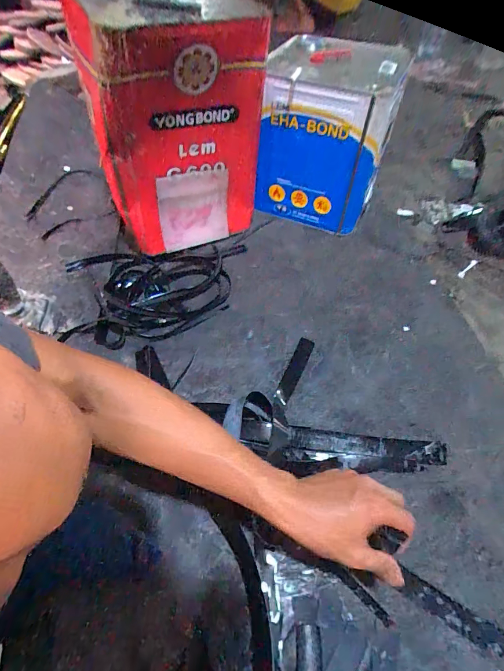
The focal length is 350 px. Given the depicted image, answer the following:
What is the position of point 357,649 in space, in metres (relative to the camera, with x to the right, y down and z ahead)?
(0.113, 0.337, 0.370)

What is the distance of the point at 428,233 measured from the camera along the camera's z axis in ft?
2.406

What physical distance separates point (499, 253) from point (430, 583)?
598mm

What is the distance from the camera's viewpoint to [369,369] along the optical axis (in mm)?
569

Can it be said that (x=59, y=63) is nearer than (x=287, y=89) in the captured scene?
No

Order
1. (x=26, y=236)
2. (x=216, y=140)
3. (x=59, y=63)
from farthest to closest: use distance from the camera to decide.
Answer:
1. (x=59, y=63)
2. (x=26, y=236)
3. (x=216, y=140)

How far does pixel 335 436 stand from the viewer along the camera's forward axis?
495 mm

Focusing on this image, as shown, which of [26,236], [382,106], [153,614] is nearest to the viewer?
[153,614]

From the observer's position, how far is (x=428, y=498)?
45.2 cm

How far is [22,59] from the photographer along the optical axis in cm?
110.9

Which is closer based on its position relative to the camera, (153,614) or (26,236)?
(153,614)

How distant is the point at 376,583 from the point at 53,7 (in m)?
1.655

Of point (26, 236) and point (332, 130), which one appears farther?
point (26, 236)

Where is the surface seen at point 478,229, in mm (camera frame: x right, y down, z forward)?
(475, -222, 726)

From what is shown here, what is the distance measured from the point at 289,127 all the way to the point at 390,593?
70.6 centimetres

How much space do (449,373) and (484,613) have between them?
300mm

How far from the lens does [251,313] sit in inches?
24.47

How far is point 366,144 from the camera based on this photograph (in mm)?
574

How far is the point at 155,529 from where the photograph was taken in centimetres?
45.3

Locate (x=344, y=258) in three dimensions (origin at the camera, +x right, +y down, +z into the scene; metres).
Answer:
(0.186, -0.156, 0.697)

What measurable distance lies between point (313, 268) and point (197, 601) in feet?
1.803

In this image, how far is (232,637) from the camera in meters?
0.389

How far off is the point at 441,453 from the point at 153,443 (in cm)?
39.0
